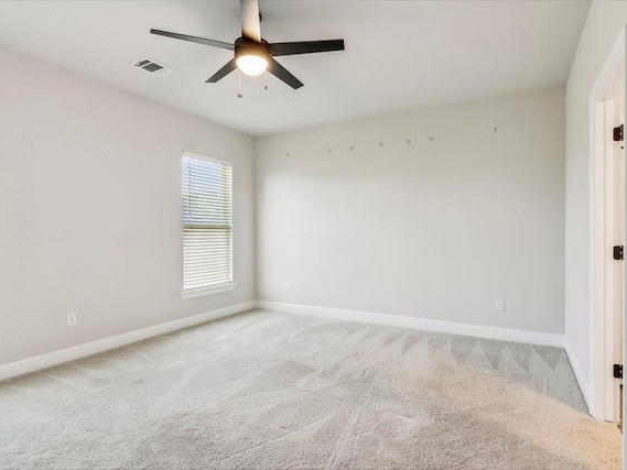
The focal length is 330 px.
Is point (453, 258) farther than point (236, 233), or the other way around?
point (236, 233)

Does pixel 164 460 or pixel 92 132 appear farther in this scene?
pixel 92 132

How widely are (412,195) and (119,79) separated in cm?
346

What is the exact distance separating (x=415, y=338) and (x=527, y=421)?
5.49 ft

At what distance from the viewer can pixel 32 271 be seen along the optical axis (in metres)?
2.95

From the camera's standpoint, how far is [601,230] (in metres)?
2.04

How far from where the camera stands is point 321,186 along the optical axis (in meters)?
4.80

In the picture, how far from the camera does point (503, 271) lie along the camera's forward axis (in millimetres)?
3668

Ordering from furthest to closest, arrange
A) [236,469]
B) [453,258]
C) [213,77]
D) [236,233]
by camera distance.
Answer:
[236,233] > [453,258] > [213,77] > [236,469]

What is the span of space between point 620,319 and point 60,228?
14.6 feet

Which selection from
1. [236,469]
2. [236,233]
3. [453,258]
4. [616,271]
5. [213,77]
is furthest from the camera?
[236,233]

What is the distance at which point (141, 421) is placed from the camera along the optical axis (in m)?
2.13

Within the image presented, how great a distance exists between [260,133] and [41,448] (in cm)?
437

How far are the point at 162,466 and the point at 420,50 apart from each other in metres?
3.37

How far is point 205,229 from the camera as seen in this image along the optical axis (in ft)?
15.0

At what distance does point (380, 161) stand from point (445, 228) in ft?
3.99

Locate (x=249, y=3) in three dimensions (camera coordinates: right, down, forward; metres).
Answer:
(-0.39, -1.42, 2.04)

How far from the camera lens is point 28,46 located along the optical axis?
276 centimetres

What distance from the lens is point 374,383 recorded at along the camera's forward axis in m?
2.62

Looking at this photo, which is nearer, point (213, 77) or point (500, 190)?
point (213, 77)

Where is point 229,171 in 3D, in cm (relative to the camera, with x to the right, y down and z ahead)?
(-124, -95, 494)

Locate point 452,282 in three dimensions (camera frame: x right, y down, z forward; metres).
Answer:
(1.67, 0.57, 3.92)

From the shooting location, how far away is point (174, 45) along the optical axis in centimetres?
271
